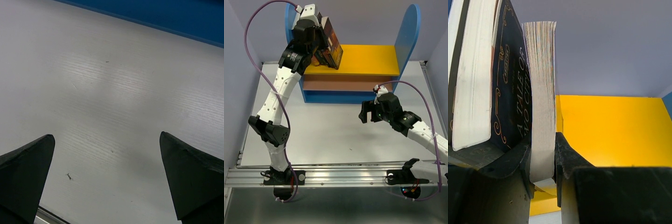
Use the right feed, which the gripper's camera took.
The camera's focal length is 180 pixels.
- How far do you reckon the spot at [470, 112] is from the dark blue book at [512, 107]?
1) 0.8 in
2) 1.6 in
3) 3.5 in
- 2
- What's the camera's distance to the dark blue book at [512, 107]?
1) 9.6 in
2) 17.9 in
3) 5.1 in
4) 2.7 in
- 3
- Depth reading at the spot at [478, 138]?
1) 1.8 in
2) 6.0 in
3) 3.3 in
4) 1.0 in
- 3
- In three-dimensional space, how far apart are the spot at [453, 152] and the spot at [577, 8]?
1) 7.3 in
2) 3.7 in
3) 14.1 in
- 3
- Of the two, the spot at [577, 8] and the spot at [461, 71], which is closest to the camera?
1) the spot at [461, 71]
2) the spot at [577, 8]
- 1
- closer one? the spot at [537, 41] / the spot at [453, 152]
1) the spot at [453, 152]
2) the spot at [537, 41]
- 1
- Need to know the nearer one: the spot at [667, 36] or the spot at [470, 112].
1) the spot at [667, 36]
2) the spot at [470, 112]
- 2
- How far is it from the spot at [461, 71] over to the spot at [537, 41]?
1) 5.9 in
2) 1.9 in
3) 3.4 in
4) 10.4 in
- 2
